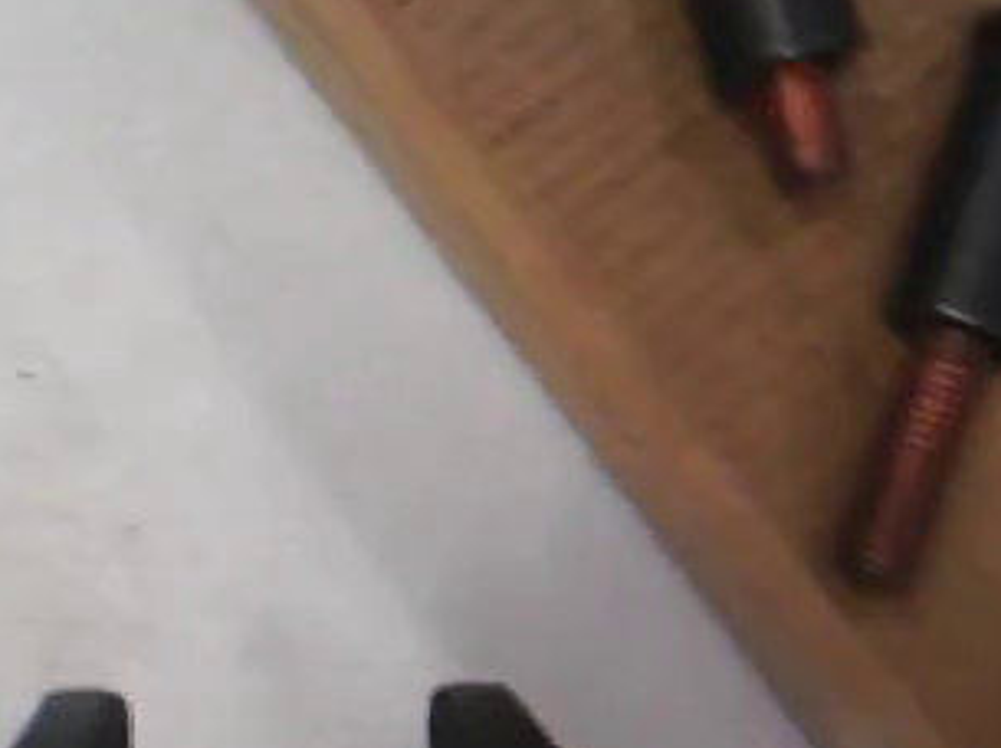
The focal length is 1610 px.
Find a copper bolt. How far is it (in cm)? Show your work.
Position in the image: (946, 372)
Endpoints: (868, 589), (963, 330)
Size in the image = sqrt((963 - 868)**2 + (589 - 330)**2) = 276 px
True size ~ 3.1 cm
Distance from the camera = focal length * true size / size in the image = 1610 * 3.1 / 276 = 18.1 cm
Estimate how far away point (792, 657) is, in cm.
16.6
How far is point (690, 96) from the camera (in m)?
0.20
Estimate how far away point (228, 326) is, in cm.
19.3
